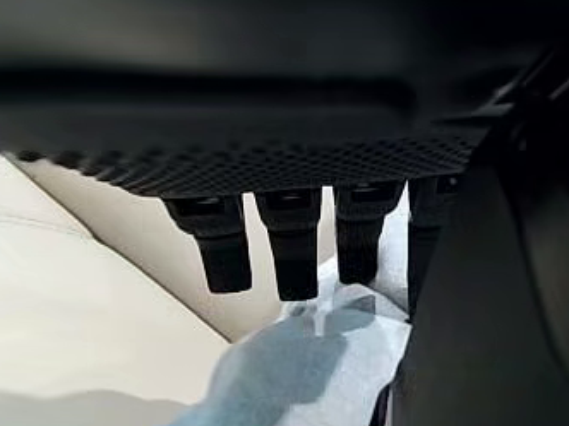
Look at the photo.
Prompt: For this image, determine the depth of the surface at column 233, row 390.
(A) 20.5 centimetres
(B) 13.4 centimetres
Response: (B)

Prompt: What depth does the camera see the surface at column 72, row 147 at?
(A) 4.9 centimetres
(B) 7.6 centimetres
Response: (B)

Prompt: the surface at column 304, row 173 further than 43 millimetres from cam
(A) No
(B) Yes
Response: (B)

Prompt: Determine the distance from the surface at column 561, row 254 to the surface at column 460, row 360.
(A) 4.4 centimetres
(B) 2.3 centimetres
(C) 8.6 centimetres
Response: (B)

